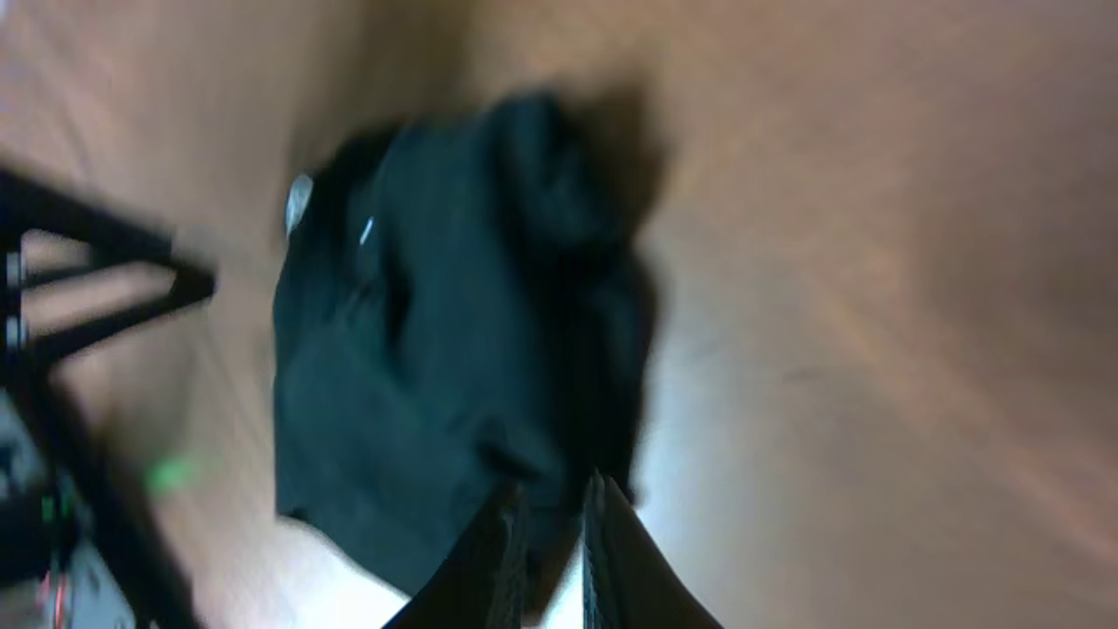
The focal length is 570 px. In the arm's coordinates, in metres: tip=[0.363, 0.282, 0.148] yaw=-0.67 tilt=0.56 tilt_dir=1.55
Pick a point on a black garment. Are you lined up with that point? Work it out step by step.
Black garment: at (463, 317)
Where the gripper would land: (686, 397)
Error right in the picture ≈ -0.077 m
Error up in the picture ≈ 0.035 m
Picture right, in the arm's axes = (cos(yaw), sin(yaw)) = (cos(-0.67), sin(-0.67)) = (0.784, -0.621)
Picture up, in the arm's axes = (-sin(yaw), cos(yaw)) = (0.621, 0.784)
Move = error right × picture right + error up × picture up = -0.077 × (0.784, -0.621) + 0.035 × (0.621, 0.784) = (-0.039, 0.075) m
New position = tip + move = (0.363, 0.282) + (-0.039, 0.075) = (0.324, 0.357) m
Distance to move = √((-0.039)² + 0.075²) = 0.085 m
Lined up (within 0.02 m)? 0.085 ≥ 0.02, so no
